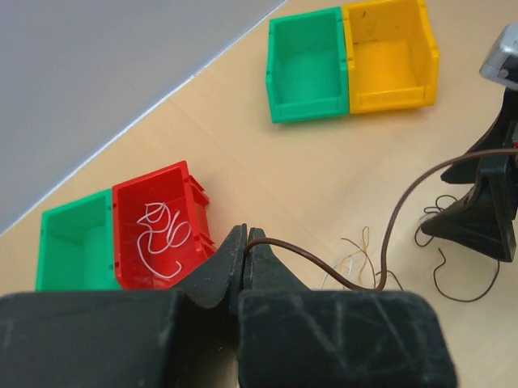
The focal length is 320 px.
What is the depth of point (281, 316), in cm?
3.2
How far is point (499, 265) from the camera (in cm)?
37.1
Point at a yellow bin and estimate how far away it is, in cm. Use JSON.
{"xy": [392, 52], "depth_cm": 53.4}
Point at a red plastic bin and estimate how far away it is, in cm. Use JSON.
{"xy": [163, 242], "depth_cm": 48.5}
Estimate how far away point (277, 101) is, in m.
0.500
